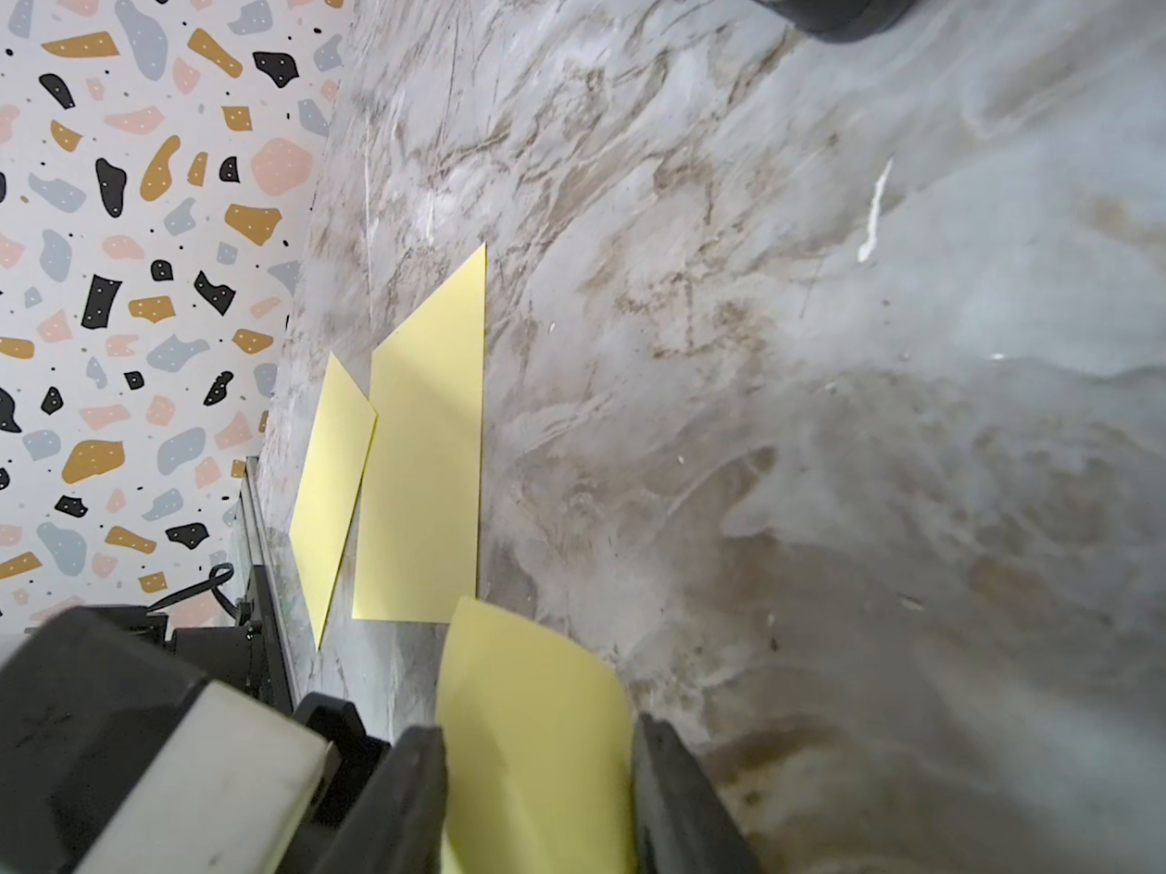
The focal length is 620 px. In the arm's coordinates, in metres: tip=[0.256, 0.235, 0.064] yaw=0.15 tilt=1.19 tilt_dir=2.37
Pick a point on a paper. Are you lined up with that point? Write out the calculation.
Paper: at (419, 509)
Going straight down, the gripper lands at: (544, 755)
Gap right in the picture ≈ -0.176 m
Gap up in the picture ≈ 0.072 m
Picture right, in the arm's axes = (cos(yaw), sin(yaw)) = (cos(0.15), sin(0.15)) = (0.989, 0.149)
Picture up, in the arm's axes = (-sin(yaw), cos(yaw)) = (-0.149, 0.989)
Move = gap right × picture right + gap up × picture up = -0.176 × (0.989, 0.149) + 0.072 × (-0.149, 0.989) = (-0.185, 0.045) m
Target = tip + move = (0.256, 0.235) + (-0.185, 0.045) = (0.071, 0.280) m
Distance to move = √((-0.185)² + 0.045²) = 0.190 m
Lined up (within 0.02 m)? 0.190 ≥ 0.02, so no
